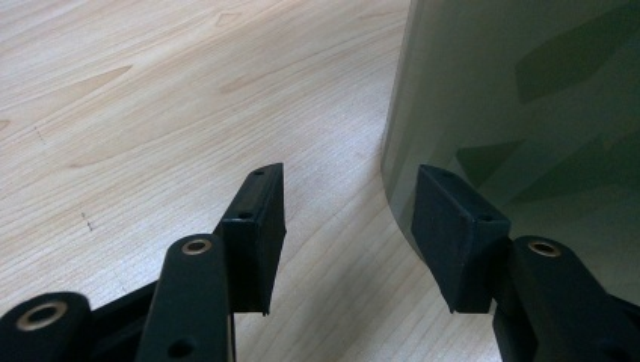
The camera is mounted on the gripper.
### Could you estimate how much farther pixel [162, 83] is from the camera than pixel [554, 168]?
around 4.3in

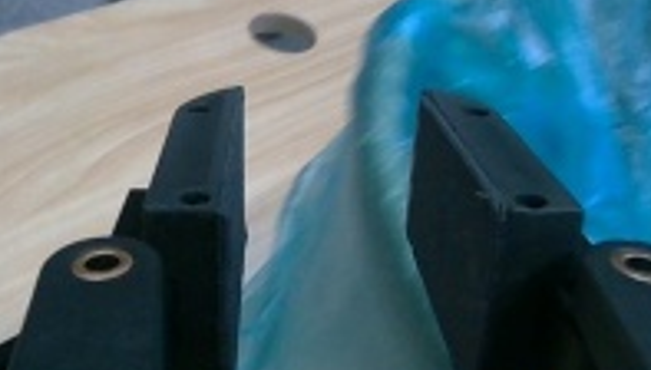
### Could you estimate how much farther pixel [315, 113] is from the camera than pixel [186, 226]?
around 14.9in

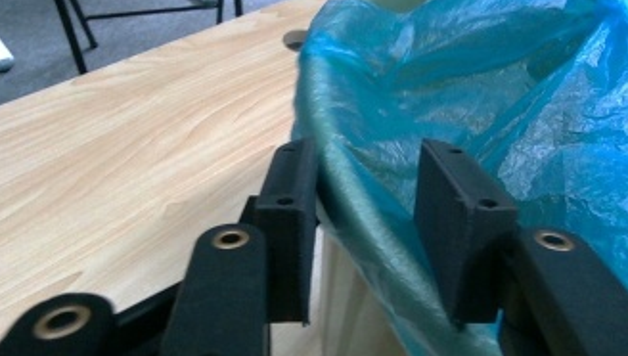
### Could you estimate how much farther pixel [261, 12] is from the camera than pixel [374, 265]?
around 16.5in

